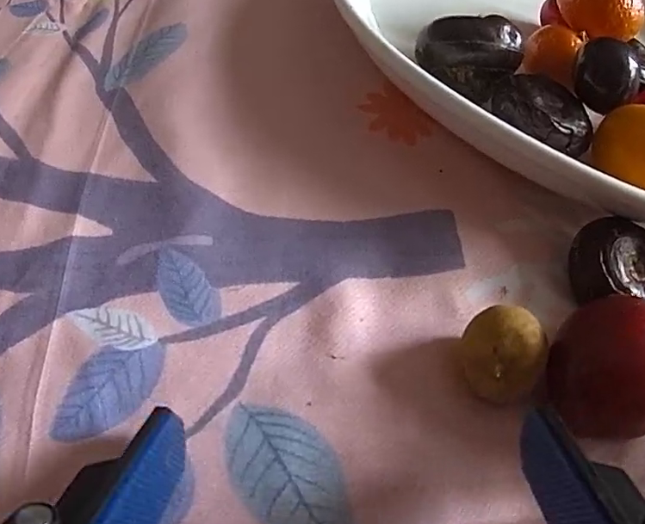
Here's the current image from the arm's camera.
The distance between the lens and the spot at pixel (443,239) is 16.5 cm.
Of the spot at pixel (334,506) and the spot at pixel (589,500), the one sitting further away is the spot at pixel (334,506).
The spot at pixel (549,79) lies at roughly 18.1 cm from the camera.
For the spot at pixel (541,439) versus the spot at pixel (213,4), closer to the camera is the spot at pixel (541,439).
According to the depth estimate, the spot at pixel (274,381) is 13.6 cm from the camera.
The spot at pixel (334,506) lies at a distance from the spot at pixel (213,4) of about 22.0 cm.
